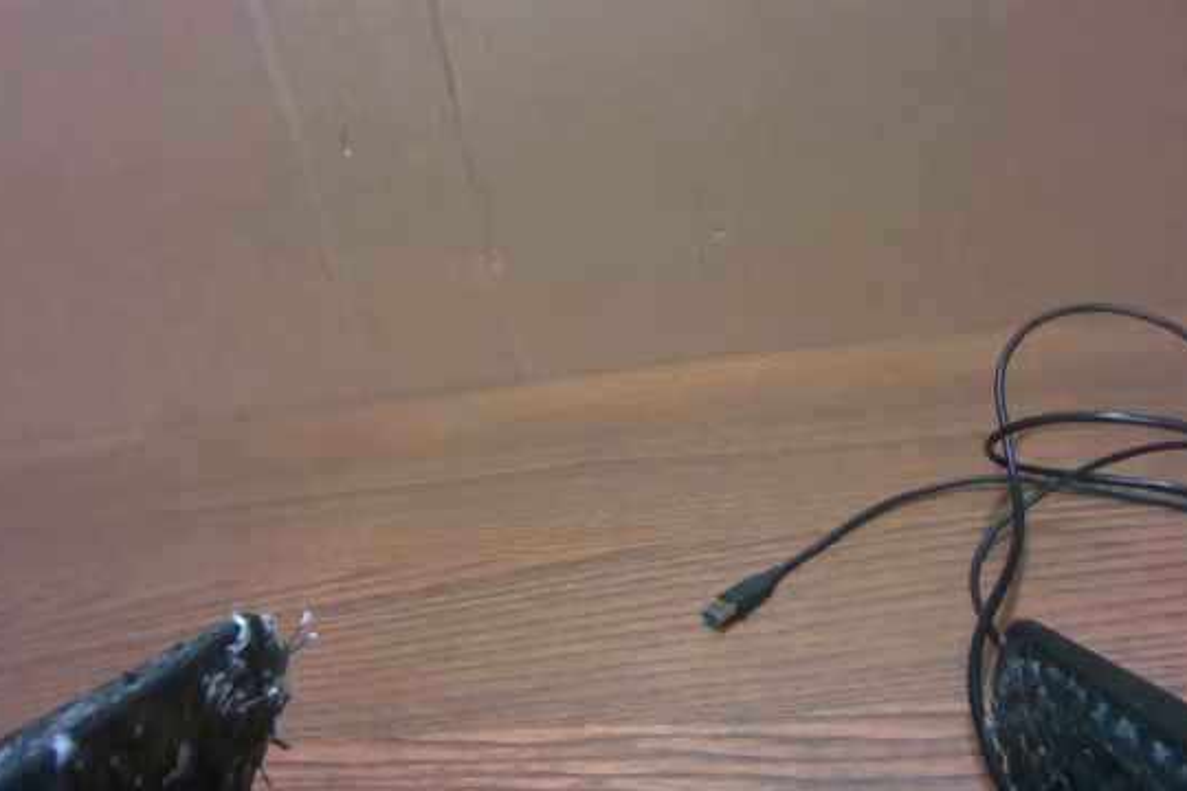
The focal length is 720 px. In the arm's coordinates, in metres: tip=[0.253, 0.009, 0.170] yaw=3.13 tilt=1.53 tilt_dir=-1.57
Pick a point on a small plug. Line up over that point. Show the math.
Small plug: at (739, 600)
Where the gripper would land: below the picture
Gap right in the picture ≈ 0.017 m
Gap up in the picture ≈ 0.199 m
Picture right, in the arm's axes = (cos(yaw), sin(yaw)) = (cos(3.13), sin(3.13)) = (-1.000, 0.012)
Picture up, in the arm's axes = (-sin(yaw), cos(yaw)) = (-0.012, -1.000)
Move = gap right × picture right + gap up × picture up = 0.017 × (-1.000, 0.012) + 0.199 × (-0.012, -1.000) = (-0.019, -0.199) m
Target = tip + move = (0.253, 0.009) + (-0.019, -0.199) = (0.234, -0.190) m
Distance to move = √((-0.019)² + (-0.199)²) = 0.200 m
Lined up already (within 0.02 m)? 0.200 ≥ 0.02, so no
